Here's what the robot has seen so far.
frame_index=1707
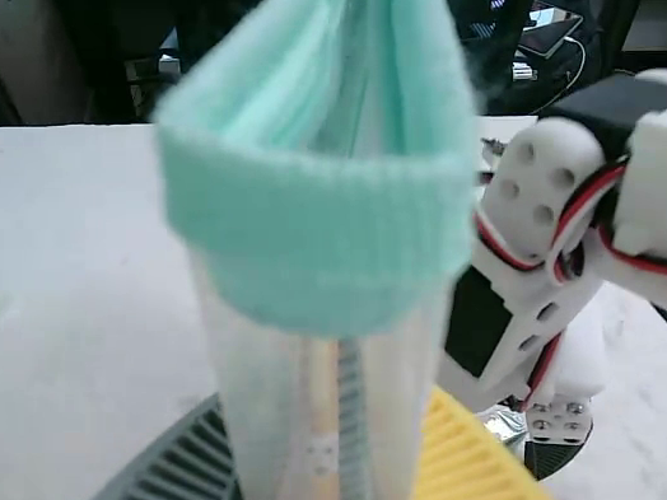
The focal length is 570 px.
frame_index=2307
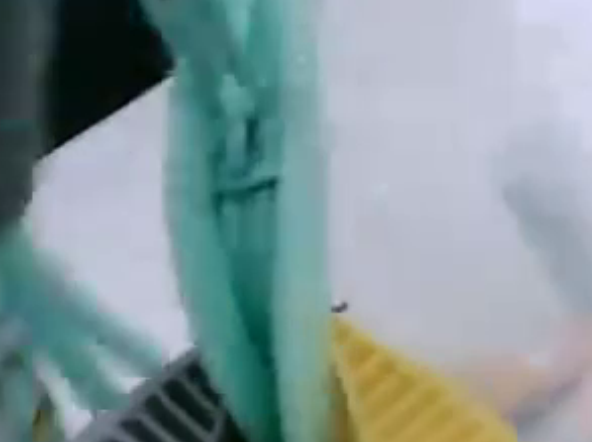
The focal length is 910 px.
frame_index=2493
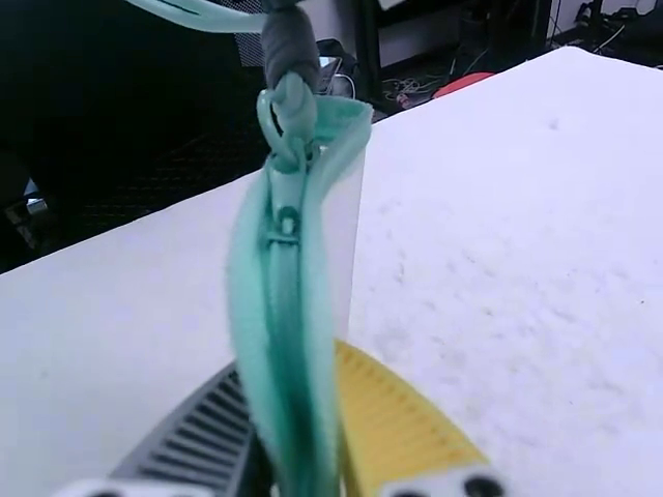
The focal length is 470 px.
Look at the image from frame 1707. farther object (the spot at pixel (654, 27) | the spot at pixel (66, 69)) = the spot at pixel (654, 27)
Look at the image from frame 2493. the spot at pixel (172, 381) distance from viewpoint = 34 cm
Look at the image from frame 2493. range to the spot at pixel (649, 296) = 34 cm
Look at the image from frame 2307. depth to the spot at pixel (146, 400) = 12 cm
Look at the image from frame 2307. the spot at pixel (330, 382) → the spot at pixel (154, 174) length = 40 cm
